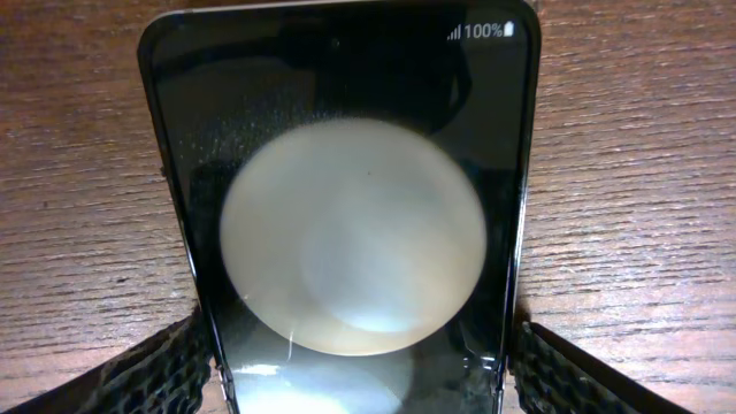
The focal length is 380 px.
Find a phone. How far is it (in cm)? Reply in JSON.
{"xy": [259, 69], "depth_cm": 7.2}
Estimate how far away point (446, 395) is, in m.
0.098
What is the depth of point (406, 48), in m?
0.070
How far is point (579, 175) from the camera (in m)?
0.082
